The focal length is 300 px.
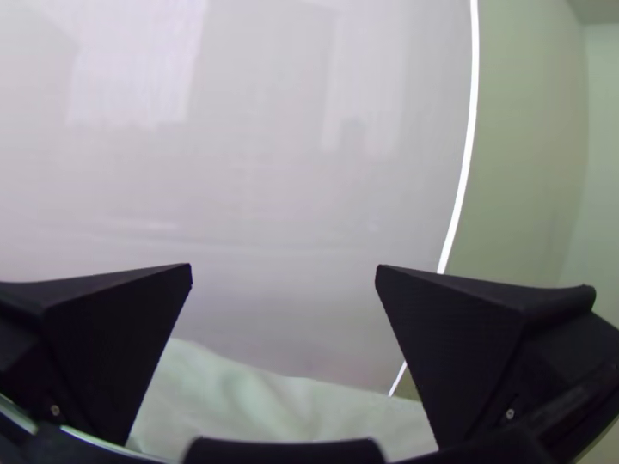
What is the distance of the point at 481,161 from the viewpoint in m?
0.516

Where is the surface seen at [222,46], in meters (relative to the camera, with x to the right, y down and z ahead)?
(-0.113, -0.242, 0.321)

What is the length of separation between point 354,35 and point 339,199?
0.859ft

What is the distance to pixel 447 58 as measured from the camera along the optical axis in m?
0.448

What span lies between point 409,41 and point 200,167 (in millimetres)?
405

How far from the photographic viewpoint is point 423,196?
515mm

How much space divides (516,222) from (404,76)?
1.201 ft

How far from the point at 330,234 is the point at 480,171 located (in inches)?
13.56

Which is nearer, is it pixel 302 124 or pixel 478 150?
pixel 302 124

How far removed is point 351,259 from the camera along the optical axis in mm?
499

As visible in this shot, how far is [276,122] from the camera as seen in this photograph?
0.381m

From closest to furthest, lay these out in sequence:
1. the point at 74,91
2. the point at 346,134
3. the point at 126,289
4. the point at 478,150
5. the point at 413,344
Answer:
1. the point at 126,289
2. the point at 413,344
3. the point at 74,91
4. the point at 346,134
5. the point at 478,150

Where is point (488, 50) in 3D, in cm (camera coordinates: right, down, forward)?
(39.0, -36.2, 44.7)

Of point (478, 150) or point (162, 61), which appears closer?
point (162, 61)

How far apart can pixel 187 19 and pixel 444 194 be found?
21.07 inches

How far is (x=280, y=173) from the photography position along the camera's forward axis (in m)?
0.407

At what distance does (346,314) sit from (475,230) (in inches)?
12.51

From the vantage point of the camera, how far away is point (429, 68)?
17.34 inches

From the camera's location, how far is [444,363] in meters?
0.068

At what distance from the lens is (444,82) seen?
18.18 inches

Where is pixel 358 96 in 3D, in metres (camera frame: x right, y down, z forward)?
(0.078, -0.203, 0.411)

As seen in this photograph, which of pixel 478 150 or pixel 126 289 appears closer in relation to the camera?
pixel 126 289

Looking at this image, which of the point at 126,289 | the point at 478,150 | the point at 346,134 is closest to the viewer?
the point at 126,289
